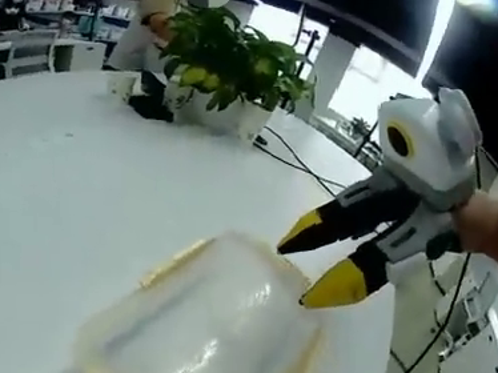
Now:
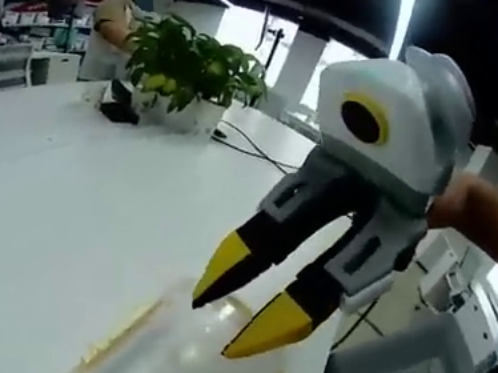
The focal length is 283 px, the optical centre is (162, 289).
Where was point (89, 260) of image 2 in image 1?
[116, 314]
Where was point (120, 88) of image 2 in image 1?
[152, 80]
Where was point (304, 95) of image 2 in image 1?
[332, 99]
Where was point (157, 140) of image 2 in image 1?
[195, 141]
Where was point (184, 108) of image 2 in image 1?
[225, 108]
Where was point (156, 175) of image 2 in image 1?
[196, 189]
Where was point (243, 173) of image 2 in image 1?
[288, 190]
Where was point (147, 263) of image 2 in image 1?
[189, 318]
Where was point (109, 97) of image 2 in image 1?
[139, 90]
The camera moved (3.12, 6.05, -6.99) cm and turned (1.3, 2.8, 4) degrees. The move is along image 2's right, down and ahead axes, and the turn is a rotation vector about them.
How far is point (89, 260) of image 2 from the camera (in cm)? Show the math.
Match in image 1: (116, 314)
Lens distortion: small
With the camera's turn undone = (116, 314) rotated by (-1.3, -2.8, -4) degrees = (104, 324)
Disparity in y = 324 − 260 = 64 px
Pixels from centre = 324 − 289 = 35 px
Depth = (focal length × move down − pixels from centre × move ahead) / disparity = (283 × 6.05 − 35 × (-6.99)) / 64 = (1712.15 − (-244.65)) / 64 = 1956.8 / 64 = 30.6 cm
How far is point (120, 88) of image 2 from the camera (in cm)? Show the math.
Match in image 1: (152, 80)
Lens distortion: too large to triangulate
Depth ≈ 69.4 cm
